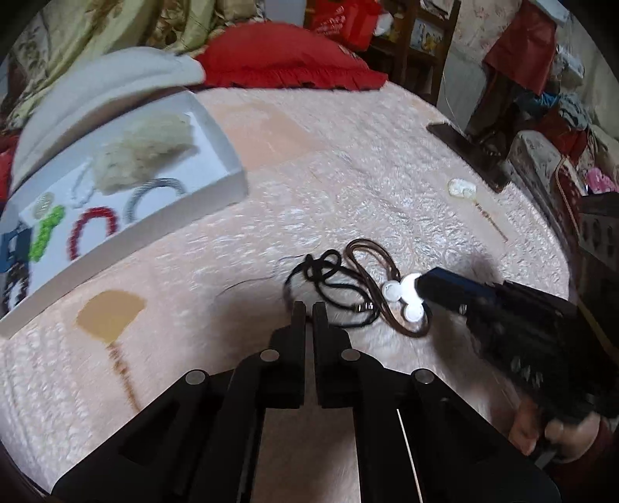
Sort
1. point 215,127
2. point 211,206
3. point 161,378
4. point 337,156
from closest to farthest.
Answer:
1. point 161,378
2. point 211,206
3. point 215,127
4. point 337,156

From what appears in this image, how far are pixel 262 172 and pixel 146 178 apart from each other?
11.3cm

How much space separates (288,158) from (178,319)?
17.7 centimetres

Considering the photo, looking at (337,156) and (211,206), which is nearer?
(211,206)

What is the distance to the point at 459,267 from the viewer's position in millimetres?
186

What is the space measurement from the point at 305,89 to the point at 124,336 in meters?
0.411

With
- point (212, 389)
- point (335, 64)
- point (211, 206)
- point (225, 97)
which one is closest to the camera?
point (212, 389)

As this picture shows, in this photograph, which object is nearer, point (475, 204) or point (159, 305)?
point (159, 305)

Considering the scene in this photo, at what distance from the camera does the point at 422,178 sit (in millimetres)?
241

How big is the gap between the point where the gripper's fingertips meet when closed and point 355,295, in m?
0.047

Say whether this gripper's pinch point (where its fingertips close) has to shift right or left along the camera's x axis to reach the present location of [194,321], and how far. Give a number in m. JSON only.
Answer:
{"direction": "left", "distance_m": 0.072}

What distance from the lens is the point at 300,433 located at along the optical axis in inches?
4.40

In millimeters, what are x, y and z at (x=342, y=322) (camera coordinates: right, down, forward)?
(24, 45, 151)

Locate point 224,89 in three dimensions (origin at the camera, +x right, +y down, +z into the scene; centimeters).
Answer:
(-13.3, -26.8, 30.5)

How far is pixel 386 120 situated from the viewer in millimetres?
307

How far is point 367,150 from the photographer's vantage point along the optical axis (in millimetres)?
252

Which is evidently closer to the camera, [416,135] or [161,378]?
[161,378]

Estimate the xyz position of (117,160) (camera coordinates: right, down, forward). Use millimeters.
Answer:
(-182, -89, 162)

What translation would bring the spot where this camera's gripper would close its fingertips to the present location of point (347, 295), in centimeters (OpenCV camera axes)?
(2.9, -0.6, 3.1)

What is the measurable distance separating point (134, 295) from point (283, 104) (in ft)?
0.984

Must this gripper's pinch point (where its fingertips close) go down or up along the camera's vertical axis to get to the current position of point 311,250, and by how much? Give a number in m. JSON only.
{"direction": "up", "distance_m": 0.037}

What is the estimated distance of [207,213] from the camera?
0.178 metres

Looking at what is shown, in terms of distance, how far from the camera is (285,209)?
193mm

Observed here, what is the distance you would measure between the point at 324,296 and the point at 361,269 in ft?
0.118

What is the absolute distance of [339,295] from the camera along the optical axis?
16.1cm

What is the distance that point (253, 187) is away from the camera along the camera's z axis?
0.201m

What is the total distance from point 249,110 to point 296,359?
30.5 cm
